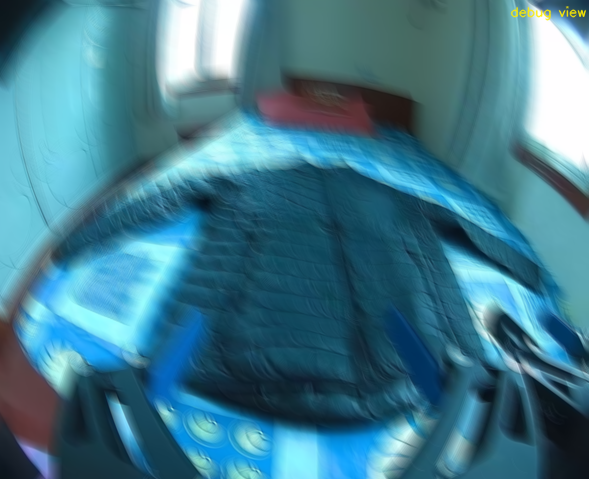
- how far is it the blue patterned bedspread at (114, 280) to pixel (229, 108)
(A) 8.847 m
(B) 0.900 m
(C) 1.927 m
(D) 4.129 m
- C
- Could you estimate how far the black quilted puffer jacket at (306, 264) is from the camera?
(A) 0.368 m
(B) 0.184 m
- A
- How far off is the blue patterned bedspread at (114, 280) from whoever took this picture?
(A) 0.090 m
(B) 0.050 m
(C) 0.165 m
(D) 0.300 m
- D
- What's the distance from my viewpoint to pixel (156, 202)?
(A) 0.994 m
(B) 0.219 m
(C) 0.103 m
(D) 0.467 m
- D
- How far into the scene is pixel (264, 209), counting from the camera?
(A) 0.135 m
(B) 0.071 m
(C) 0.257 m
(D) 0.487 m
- D
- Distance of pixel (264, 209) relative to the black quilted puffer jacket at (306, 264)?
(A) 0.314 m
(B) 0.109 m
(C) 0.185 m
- C
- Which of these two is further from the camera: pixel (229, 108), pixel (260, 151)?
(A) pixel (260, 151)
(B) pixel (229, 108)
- B
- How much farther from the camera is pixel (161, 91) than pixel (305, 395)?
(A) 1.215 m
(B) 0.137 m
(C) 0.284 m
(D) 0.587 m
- A
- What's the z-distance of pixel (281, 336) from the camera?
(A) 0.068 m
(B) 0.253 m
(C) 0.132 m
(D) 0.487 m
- B
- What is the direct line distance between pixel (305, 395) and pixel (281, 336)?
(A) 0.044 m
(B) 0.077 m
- B
